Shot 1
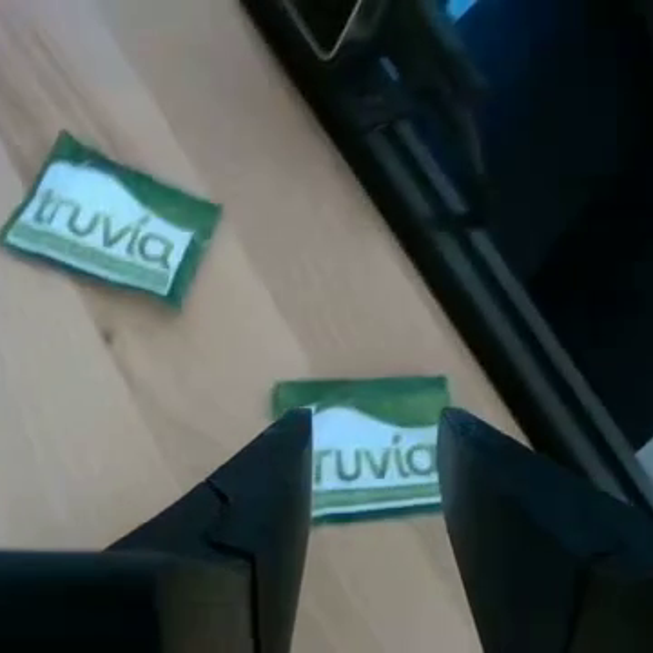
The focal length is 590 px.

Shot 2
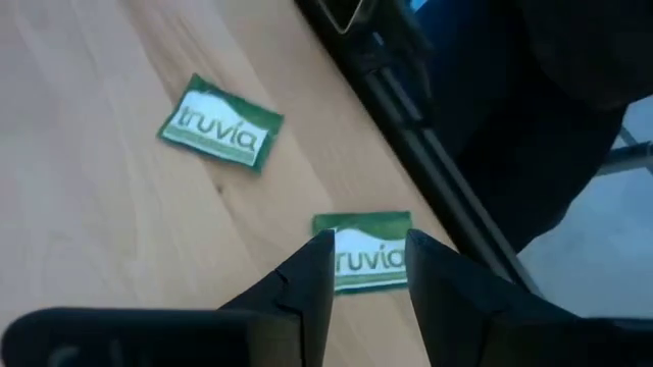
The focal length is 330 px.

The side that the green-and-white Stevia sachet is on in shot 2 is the left.
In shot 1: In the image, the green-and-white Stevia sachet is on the left.
